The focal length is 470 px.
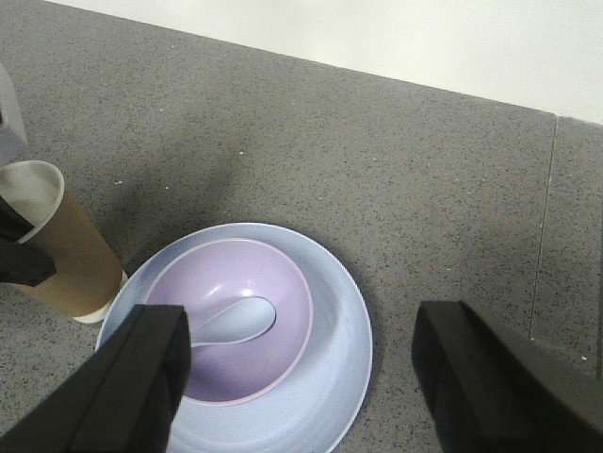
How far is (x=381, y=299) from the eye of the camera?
429mm

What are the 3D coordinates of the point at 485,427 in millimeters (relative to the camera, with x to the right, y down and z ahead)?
(29, 35, 76)

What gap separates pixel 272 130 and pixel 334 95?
0.318ft

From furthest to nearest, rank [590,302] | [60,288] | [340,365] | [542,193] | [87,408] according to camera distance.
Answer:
[542,193]
[590,302]
[340,365]
[60,288]
[87,408]

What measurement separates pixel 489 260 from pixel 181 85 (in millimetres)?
432

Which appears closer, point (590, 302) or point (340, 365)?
point (340, 365)

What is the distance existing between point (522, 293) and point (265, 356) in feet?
0.79

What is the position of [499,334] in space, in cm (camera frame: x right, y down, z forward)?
(3.8, 2.4, 9.2)

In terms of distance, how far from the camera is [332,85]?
60.8 centimetres

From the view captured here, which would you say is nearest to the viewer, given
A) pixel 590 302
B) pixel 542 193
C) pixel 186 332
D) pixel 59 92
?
pixel 186 332

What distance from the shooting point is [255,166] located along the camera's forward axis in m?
0.53

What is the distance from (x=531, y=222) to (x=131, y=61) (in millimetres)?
542

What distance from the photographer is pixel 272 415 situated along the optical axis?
36.6 centimetres

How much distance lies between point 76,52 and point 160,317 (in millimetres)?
678

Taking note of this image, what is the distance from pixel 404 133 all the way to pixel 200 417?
372 mm

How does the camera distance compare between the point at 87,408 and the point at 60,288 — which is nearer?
the point at 87,408

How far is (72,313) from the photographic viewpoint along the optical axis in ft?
1.31

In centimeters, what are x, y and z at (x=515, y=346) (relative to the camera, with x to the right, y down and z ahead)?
(4.0, 2.5, 8.8)

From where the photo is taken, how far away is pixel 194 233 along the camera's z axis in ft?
1.44

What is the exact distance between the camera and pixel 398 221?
48.0cm

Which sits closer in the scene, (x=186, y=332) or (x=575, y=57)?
(x=186, y=332)

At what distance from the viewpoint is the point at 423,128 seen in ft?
1.82

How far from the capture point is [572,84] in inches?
20.89
